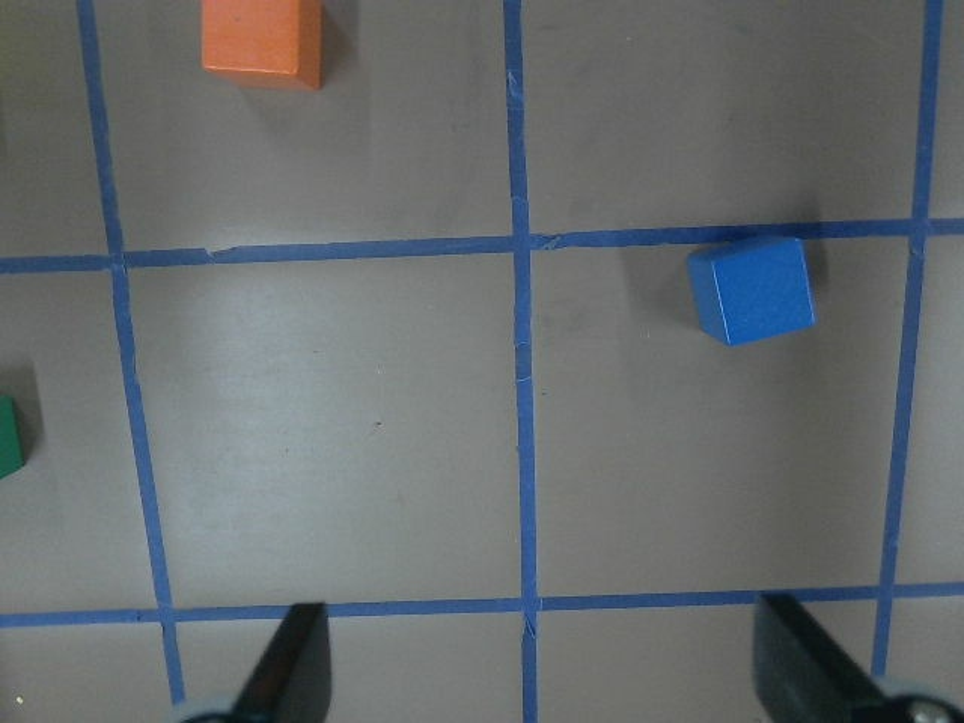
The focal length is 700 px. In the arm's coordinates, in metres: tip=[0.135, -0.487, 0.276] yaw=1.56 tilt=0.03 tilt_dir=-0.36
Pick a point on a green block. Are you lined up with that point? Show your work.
Green block: pixel (11, 458)
Spot straight below the gripper: (509, 392)
Offset right in the picture ≈ -0.313 m
Offset up in the picture ≈ -0.035 m
Picture right, in the arm's axes = (cos(yaw), sin(yaw)) = (cos(1.56), sin(1.56)) = (0.011, 1.000)
Picture up, in the arm's axes = (-sin(yaw), cos(yaw)) = (-1.000, 0.011)
Move = offset right × picture right + offset up × picture up = -0.313 × (0.011, 1.000) + (-0.035) × (-1.000, 0.011) = (0.032, -0.313) m
New position = tip + move = (0.135, -0.487) + (0.032, -0.313) = (0.167, -0.800) m
Length of the move = √(0.032² + (-0.313)²) = 0.315 m
Lined up (within 0.02 m)? 0.315 ≥ 0.02, so no
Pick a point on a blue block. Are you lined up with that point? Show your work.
Blue block: pixel (750, 285)
Spot straight below the gripper: (509, 392)
Offset right in the picture ≈ 0.128 m
Offset up in the picture ≈ 0.066 m
Picture right, in the arm's axes = (cos(yaw), sin(yaw)) = (cos(1.56), sin(1.56)) = (0.011, 1.000)
Picture up, in the arm's axes = (-sin(yaw), cos(yaw)) = (-1.000, 0.011)
Move = offset right × picture right + offset up × picture up = 0.128 × (0.011, 1.000) + 0.066 × (-1.000, 0.011) = (-0.065, 0.129) m
New position = tip + move = (0.135, -0.487) + (-0.065, 0.129) = (0.070, -0.358) m
Length of the move = √((-0.065)² + 0.129²) = 0.144 m
Lined up (within 0.02 m)? 0.144 ≥ 0.02, so no
